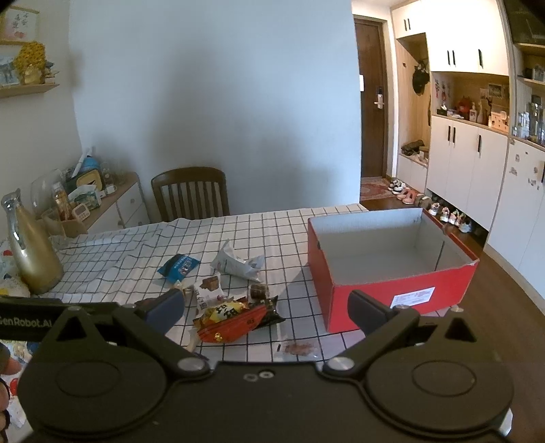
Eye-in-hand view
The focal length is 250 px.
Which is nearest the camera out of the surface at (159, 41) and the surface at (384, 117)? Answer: the surface at (159, 41)
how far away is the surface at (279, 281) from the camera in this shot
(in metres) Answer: about 0.523 metres
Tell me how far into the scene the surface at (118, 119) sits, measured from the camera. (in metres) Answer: about 1.161 metres
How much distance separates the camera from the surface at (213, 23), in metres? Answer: about 0.963 metres
